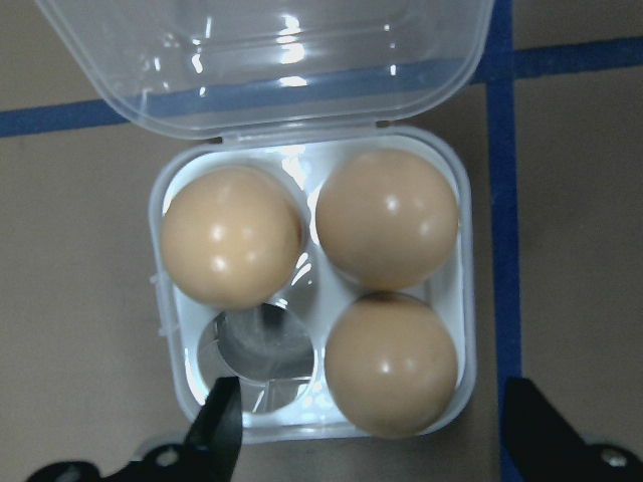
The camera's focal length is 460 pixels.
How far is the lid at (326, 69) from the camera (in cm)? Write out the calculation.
True size ≈ 14.7 cm
Endpoints: (82, 69), (474, 69)
Size in pixels = 474 - 82 = 392 px
Distance = focal length × true size / size in pixels = 460 × 14.7 / 392 = 17.2 cm
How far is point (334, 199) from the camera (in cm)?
12.9
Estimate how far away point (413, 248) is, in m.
0.12
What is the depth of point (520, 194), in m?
0.18
